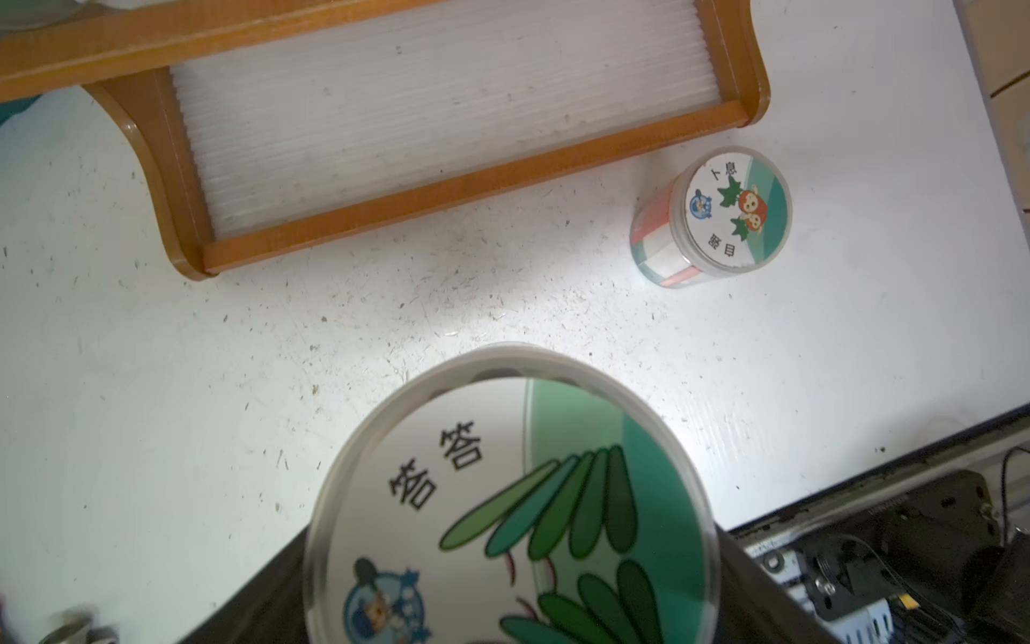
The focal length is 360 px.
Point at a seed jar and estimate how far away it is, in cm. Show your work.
Location: (513, 502)
Endpoints: (320, 494), (704, 494)
Size in pixels = 704 - 320 = 384 px
Actual size ≈ 7.5 cm
Depth = focal length · actual size / size in pixels = 360 · 7.5 / 384 = 7.0 cm
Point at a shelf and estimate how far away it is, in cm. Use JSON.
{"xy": [473, 187], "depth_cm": 29.6}
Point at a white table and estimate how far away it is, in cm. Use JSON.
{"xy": [167, 390], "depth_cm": 29.0}
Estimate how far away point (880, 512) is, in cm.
32.7
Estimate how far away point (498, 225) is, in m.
0.32
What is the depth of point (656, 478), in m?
0.07
